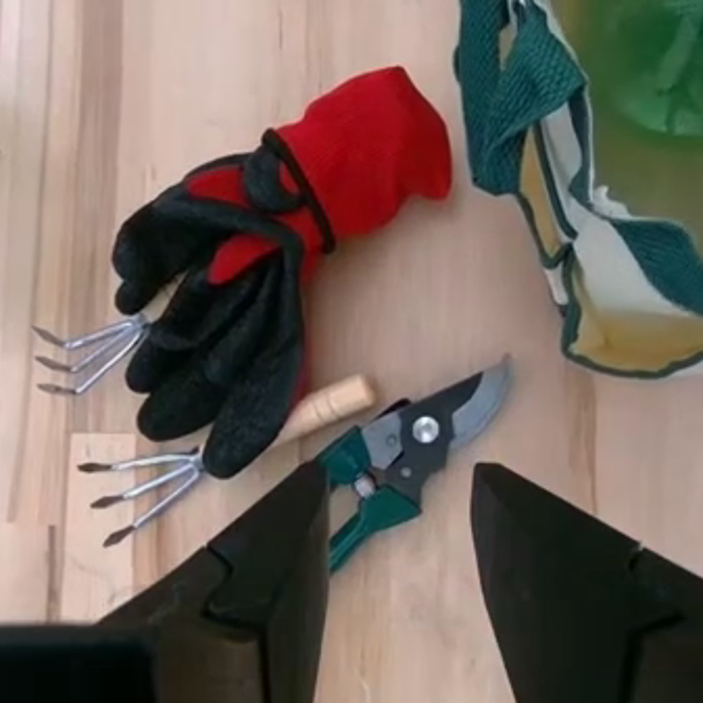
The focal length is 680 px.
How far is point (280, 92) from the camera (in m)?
0.357
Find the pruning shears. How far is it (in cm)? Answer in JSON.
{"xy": [399, 451], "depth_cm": 31.4}
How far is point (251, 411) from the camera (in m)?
0.314
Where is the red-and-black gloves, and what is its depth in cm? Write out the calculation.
Location: (255, 272)
Edge pixels: (136, 420), (385, 68)
Size in pixels = sqrt((385 - 136)**2 + (420 - 68)**2) = 431 px
True size ~ 20.2 cm
Depth = focal length * true size / size in pixels = 680 * 20.2 / 431 = 31.9 cm
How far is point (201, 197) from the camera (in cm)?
28.6
